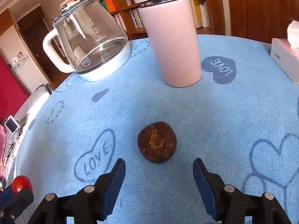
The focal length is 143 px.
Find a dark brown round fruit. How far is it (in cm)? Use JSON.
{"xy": [157, 142], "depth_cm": 13.9}
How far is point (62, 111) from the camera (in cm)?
25.5
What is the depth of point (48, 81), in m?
2.667
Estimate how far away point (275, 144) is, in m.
0.117
